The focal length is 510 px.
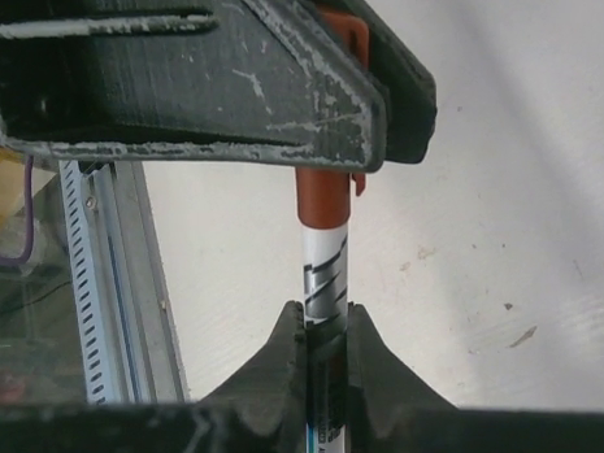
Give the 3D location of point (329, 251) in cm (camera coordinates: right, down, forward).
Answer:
(0.6, 0.5, 10.2)

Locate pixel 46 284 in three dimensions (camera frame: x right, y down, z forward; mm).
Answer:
(-261, 60, 529)

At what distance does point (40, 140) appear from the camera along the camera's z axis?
10.9 centimetres

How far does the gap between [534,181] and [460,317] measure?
0.077 meters

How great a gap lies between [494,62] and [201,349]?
0.264m

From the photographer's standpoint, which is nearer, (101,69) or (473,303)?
(101,69)

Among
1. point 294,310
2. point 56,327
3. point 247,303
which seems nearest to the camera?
point 294,310

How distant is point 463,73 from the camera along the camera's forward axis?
0.911 ft

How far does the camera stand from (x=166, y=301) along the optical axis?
0.396m

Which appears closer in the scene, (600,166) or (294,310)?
(294,310)

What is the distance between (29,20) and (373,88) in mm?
73

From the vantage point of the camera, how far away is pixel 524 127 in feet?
0.825

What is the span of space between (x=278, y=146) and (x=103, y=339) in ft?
1.313

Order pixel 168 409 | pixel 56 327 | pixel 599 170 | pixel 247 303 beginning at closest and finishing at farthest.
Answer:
pixel 168 409 → pixel 599 170 → pixel 247 303 → pixel 56 327

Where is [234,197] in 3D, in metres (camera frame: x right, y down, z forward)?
(-0.048, -0.020, 0.369)

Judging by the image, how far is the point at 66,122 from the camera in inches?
4.47

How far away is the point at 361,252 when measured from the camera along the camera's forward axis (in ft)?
0.971

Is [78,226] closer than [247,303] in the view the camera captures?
No

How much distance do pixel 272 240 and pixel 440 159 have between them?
0.408 feet

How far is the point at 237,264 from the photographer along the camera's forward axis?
1.165ft

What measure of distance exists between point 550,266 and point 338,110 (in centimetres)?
19.1

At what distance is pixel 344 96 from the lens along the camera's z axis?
80 mm

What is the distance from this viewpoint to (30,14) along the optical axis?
0.350 feet
